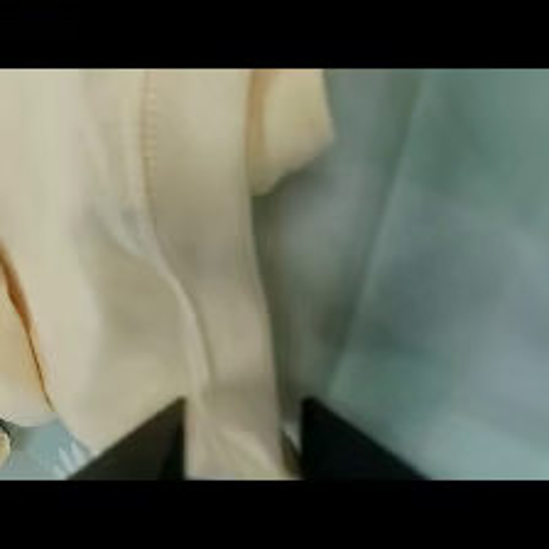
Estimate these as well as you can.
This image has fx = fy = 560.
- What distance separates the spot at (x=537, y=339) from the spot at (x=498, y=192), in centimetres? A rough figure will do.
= 4
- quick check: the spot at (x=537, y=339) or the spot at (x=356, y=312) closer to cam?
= spot at (x=537, y=339)
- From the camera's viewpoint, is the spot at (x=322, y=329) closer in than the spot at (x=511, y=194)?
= No
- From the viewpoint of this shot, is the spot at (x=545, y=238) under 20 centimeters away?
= Yes
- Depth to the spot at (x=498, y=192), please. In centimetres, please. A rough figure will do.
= 13
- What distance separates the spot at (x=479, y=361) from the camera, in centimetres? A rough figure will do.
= 14
